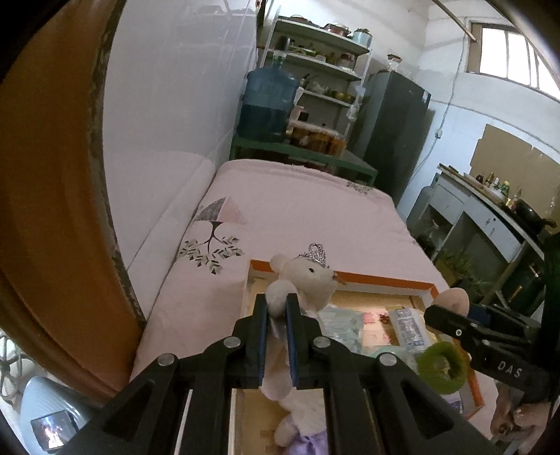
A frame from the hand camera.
**Compute the depth of pixel (397, 140) in camera coordinates.**
Roughly 180.6 cm.

**what depth is pixel (254, 66) at**
Roughly 98.6 cm.

**Can you tell how far pixel (271, 119) is from the camera?**
Roughly 95.7 cm.

**Give the depth of pixel (242, 365) relative to the camera.**
Roughly 6.9 cm.

